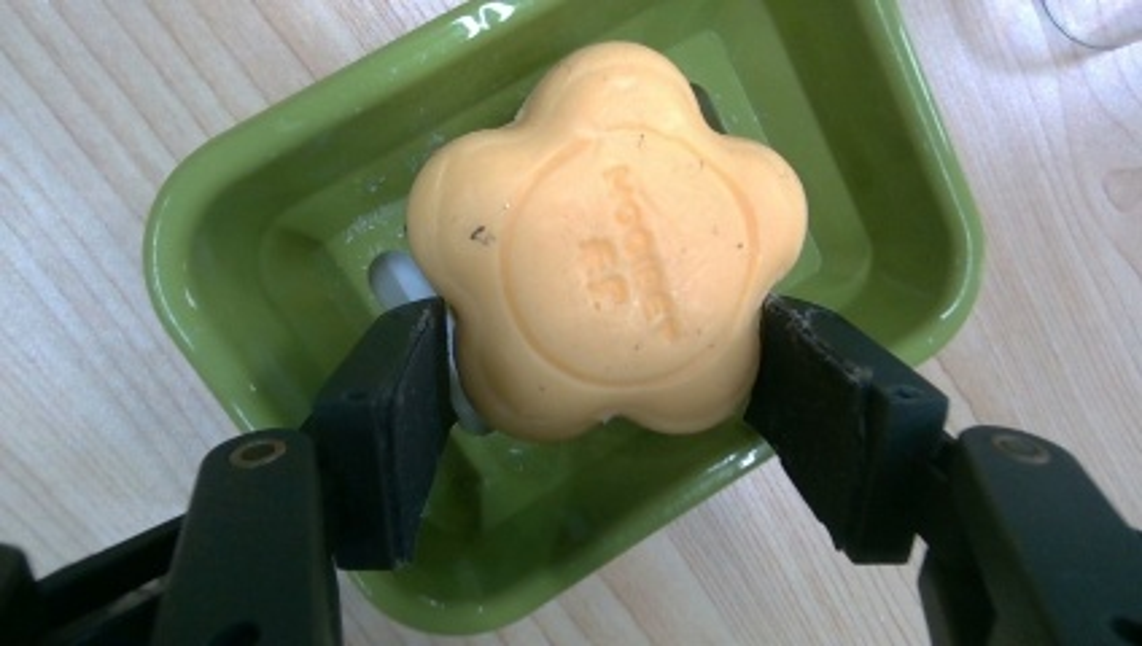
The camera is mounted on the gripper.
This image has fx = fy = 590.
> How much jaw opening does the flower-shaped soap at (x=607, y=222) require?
About 4.9 centimeters.
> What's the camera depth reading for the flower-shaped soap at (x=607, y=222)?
Around 7.0 centimeters.
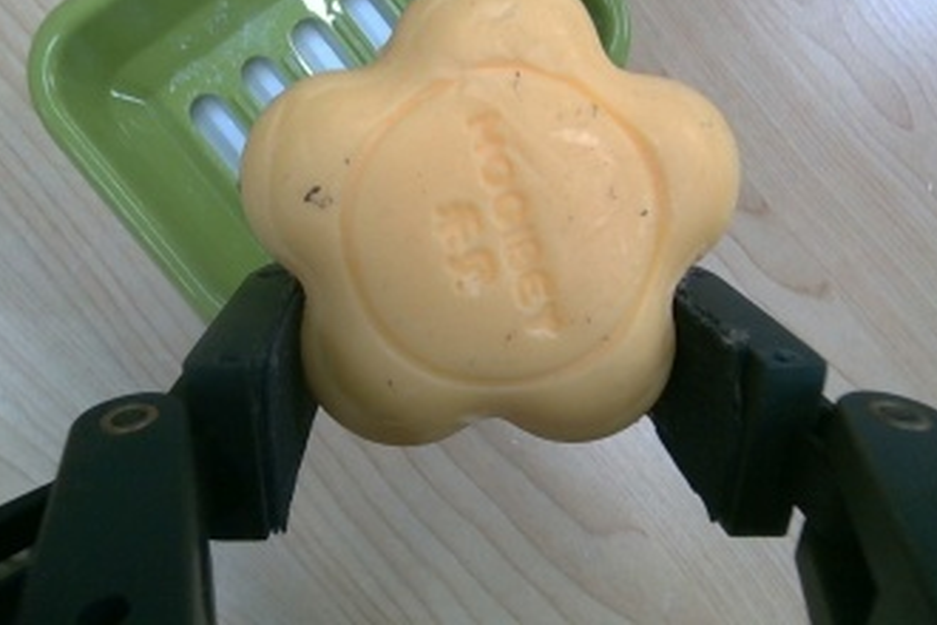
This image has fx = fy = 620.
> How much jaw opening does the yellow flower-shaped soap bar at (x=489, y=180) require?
About 5.6 centimeters.
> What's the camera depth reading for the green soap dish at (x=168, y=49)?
Around 15.9 centimeters.
